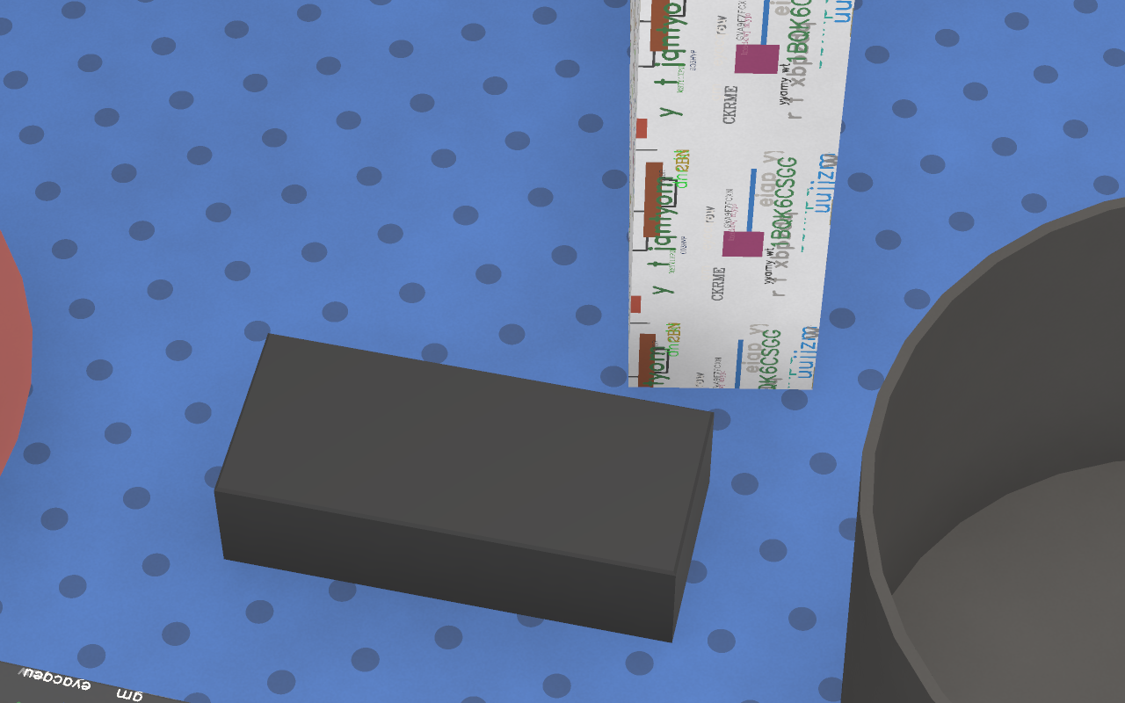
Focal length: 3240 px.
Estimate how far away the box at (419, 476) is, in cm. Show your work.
Actual size ~ 12.7 cm
Edge pixels: (230, 441), (698, 528)
Size in the image = sqrt((698 - 230)**2 + (528 - 441)**2) = 476 px
Distance = focal length * actual size / size in the image = 3240 * 12.7 / 476 = 86.4 cm
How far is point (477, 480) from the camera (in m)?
0.855
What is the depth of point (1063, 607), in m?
0.868
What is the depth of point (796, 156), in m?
0.834
